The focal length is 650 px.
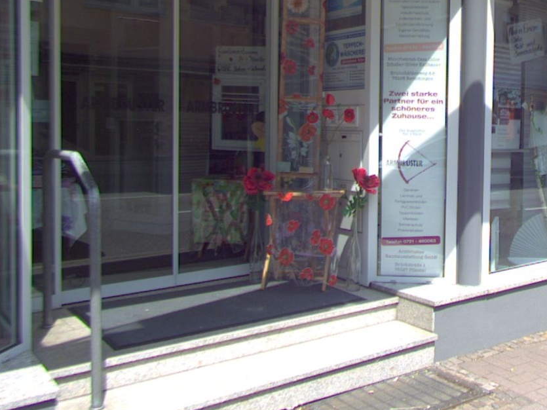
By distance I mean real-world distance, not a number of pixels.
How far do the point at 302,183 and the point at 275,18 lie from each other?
1153 mm

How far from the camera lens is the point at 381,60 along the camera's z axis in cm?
426

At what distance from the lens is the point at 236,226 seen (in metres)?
5.21

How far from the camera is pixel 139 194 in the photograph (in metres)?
7.32

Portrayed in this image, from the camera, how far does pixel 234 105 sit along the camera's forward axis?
562 centimetres

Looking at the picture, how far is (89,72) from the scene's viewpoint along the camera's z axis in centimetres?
772

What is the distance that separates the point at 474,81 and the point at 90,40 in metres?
5.04

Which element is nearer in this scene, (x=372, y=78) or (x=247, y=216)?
(x=372, y=78)

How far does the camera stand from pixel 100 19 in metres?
7.32

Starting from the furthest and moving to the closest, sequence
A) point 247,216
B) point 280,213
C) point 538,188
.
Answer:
point 538,188, point 247,216, point 280,213

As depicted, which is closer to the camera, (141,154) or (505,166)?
(505,166)

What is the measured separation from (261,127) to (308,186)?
71 cm

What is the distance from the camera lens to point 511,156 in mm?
5557

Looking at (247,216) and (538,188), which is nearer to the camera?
(247,216)

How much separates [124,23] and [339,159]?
10.5 feet

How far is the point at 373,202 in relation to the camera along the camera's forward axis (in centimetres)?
431

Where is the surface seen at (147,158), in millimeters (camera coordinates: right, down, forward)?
(-1269, -476, 7115)

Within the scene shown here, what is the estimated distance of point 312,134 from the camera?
15.2 feet

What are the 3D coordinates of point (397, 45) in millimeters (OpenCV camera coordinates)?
(811, -1017, 4195)

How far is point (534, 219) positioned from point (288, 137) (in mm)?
2104

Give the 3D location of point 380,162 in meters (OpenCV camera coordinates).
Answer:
(0.72, -0.27, 4.31)

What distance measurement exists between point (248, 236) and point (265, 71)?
118 centimetres

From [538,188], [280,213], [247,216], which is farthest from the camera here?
[538,188]
